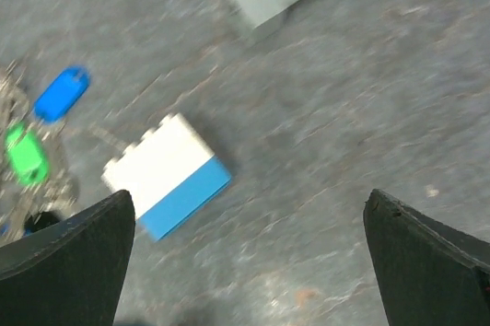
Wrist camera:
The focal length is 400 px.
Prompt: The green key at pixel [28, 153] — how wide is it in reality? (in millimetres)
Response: 26 millimetres

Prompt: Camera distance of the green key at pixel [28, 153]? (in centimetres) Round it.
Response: 29 centimetres

